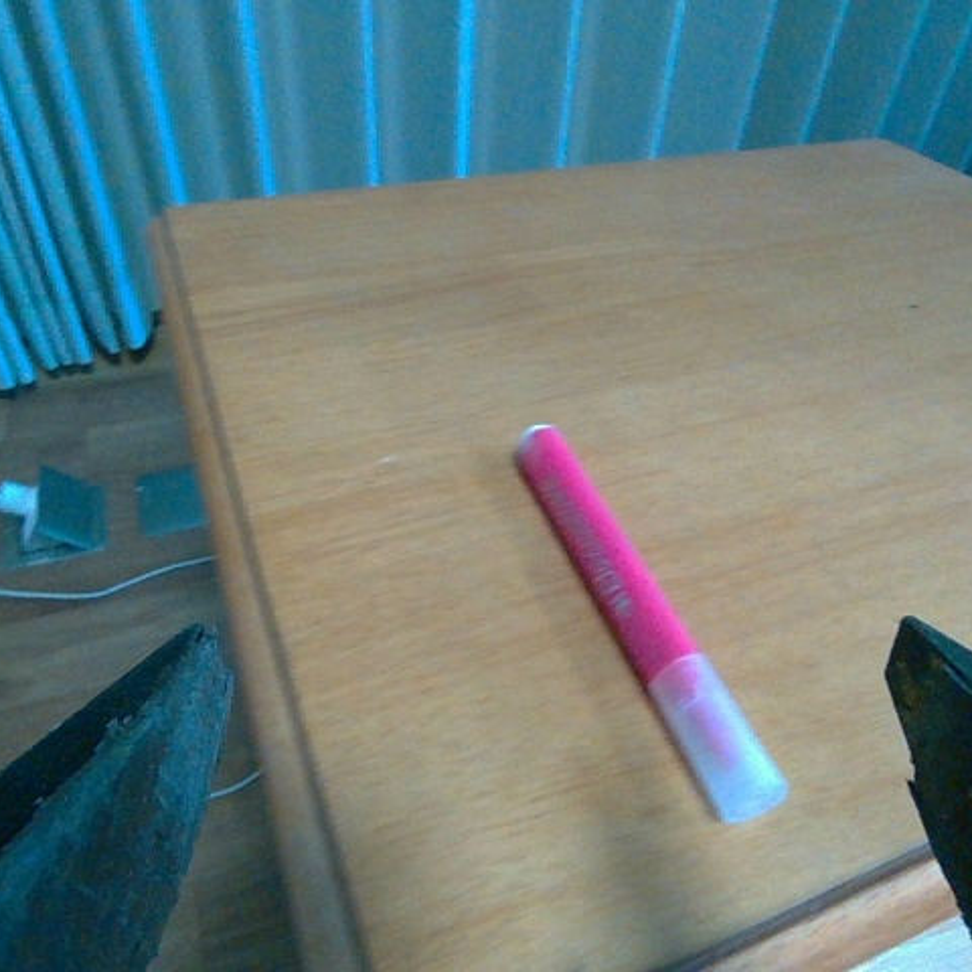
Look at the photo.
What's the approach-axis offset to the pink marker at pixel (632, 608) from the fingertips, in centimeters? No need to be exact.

The pink marker at pixel (632, 608): 9 cm.

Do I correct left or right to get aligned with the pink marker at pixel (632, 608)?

Hmm, right.

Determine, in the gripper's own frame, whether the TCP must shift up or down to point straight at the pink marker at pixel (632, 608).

It's down in the gripper's frame.

